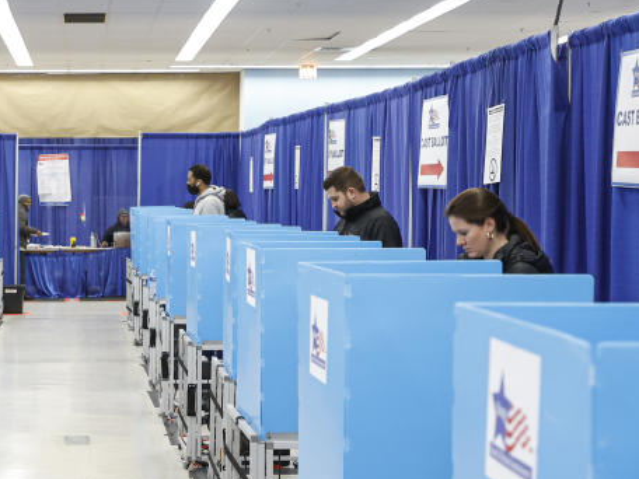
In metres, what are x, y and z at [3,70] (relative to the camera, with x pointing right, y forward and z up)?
(-4.71, 16.50, 2.53)

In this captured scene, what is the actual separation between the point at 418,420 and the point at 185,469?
12.3 feet

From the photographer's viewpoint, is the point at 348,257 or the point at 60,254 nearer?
the point at 348,257

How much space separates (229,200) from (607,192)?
4886mm

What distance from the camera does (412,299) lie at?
216 cm

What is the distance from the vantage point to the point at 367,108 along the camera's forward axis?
7.48 m

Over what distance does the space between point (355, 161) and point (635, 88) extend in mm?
4458

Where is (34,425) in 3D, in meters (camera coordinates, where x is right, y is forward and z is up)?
(-1.73, 6.62, -1.13)

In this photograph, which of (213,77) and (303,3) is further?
(213,77)

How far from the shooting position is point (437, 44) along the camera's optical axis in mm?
14657

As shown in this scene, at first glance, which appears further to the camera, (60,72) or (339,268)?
(60,72)

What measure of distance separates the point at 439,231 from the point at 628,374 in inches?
177

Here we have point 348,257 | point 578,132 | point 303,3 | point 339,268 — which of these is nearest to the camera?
point 339,268

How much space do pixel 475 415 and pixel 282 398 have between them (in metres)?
1.74

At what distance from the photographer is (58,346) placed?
10.1m

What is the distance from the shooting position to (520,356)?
1301 mm

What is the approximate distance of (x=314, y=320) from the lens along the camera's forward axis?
2398mm

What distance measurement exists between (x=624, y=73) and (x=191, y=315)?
2.48 metres

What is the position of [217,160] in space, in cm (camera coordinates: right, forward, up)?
(-138, 1524, 108)

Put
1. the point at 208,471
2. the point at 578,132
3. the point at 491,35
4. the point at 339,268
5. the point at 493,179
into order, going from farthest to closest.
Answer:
the point at 491,35 > the point at 208,471 > the point at 493,179 > the point at 578,132 > the point at 339,268

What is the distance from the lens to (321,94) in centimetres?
1743

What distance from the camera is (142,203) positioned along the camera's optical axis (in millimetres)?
15258

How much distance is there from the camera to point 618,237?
11.6 feet
